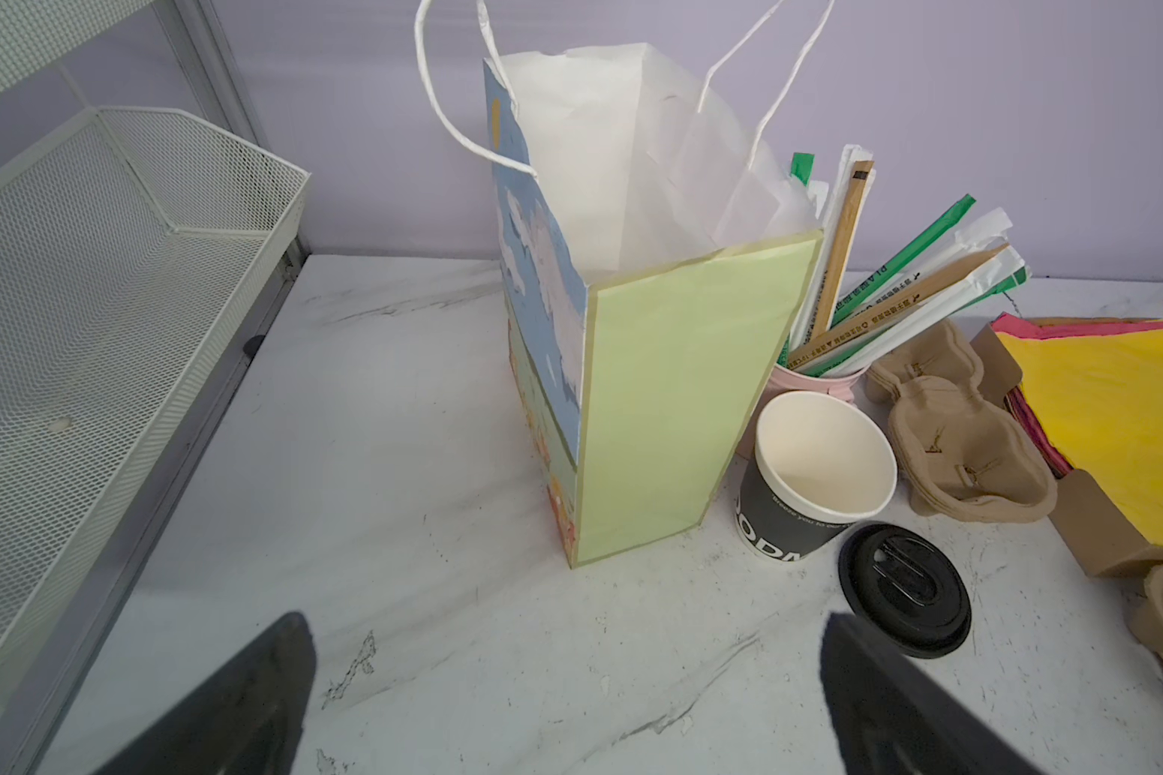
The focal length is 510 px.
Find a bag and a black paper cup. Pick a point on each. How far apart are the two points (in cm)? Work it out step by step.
Bag: at (659, 229), depth ~ 37.1 cm
Black paper cup: at (819, 480), depth ~ 37.2 cm
Offset in the image plane ~ 20.9 cm
Depth offset = 37.2 - 37.1 = 0.1 cm
Total distance = sqrt(offset in the image plane**2 + depth offset**2) = sqrt(20.9**2 + 0.1**2) = 20.9 cm
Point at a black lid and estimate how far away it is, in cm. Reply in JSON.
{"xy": [904, 590], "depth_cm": 36.7}
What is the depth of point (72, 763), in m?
0.31
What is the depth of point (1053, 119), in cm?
51.6
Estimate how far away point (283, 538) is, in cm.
39.8
